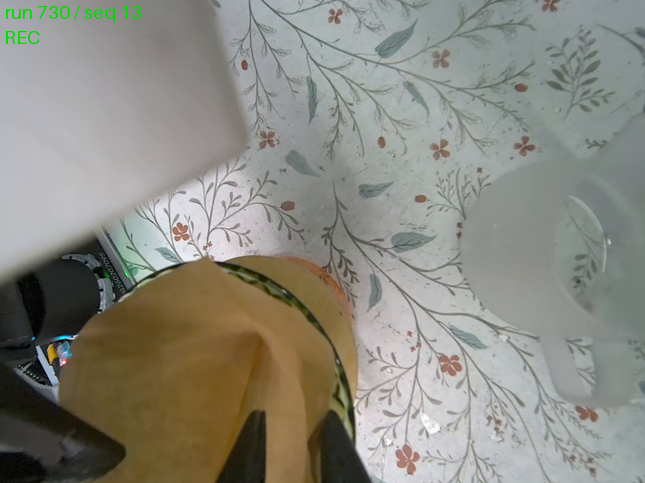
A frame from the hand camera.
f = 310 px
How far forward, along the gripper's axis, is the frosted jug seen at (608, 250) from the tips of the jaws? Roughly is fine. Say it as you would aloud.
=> Twelve centimetres.
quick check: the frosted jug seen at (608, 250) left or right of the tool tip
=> Right.
